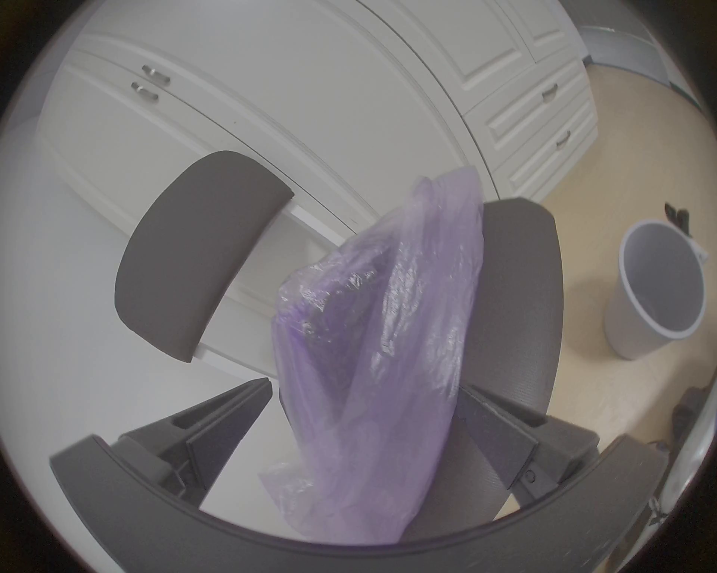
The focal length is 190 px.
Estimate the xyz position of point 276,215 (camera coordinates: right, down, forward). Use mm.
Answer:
(-160, -141, 351)

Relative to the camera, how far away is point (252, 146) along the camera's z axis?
31.4 cm

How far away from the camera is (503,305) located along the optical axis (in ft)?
0.431

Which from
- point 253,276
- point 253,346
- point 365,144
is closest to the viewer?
point 365,144

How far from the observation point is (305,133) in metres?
0.323

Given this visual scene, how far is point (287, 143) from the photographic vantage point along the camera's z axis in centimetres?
32.8

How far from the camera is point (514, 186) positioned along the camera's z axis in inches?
18.19

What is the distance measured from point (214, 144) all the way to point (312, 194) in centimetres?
24.8

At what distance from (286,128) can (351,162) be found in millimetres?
154

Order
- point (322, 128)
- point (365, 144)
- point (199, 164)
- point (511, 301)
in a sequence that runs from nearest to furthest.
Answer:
point (511, 301), point (199, 164), point (322, 128), point (365, 144)

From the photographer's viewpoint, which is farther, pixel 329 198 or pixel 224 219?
pixel 329 198

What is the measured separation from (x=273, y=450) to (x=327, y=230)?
0.696 m

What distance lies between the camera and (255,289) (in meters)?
0.521

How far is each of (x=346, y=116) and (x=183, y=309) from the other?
46.6 cm

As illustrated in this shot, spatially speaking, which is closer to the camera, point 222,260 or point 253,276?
point 222,260

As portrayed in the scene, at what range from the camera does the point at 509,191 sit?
472 millimetres

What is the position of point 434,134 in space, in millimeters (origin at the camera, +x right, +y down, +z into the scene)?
(177, -356, 358)

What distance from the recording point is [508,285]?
0.446 ft

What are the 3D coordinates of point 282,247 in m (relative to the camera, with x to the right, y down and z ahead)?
(-0.188, -0.100, 0.462)

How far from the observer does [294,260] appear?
19.33 inches

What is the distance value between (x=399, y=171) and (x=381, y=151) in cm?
6.4

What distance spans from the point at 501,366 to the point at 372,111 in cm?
47.3

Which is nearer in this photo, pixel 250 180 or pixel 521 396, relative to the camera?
pixel 521 396
